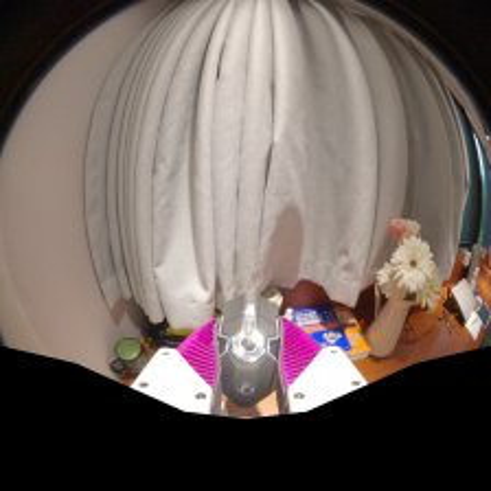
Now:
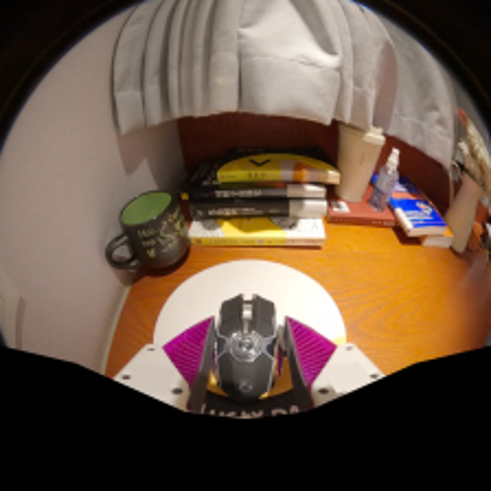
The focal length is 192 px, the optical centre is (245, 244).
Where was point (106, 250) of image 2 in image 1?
[110, 365]
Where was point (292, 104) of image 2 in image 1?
[186, 323]
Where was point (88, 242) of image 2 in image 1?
[101, 361]
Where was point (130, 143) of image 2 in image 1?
[115, 307]
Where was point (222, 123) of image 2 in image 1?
hidden
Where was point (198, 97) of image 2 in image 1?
[145, 306]
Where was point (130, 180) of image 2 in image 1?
[118, 328]
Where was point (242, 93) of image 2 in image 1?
[163, 311]
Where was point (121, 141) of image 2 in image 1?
[110, 307]
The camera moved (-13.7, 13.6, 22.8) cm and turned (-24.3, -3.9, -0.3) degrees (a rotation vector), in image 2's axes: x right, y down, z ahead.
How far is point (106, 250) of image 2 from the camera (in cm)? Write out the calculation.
Match in image 1: (110, 365)
Lens distortion: too large to triangulate
Depth ≈ 19.9 cm
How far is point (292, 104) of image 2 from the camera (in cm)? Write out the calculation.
Match in image 1: (186, 323)
Lens distortion: too large to triangulate
Depth ≈ 14.6 cm
